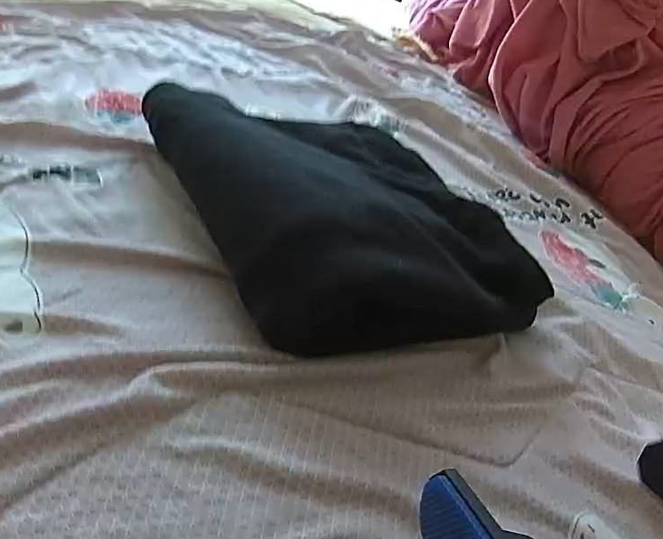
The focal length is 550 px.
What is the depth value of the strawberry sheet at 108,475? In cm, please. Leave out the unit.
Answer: 17.7
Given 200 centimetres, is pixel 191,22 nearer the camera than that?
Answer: Yes
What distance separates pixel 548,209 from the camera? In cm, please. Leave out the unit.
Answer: 59.1
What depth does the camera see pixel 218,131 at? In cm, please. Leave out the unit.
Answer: 33.9
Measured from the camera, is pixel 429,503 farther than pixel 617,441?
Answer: No
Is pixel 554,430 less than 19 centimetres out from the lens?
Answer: No
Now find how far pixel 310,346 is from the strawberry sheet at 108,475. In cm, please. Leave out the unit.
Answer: 11.7
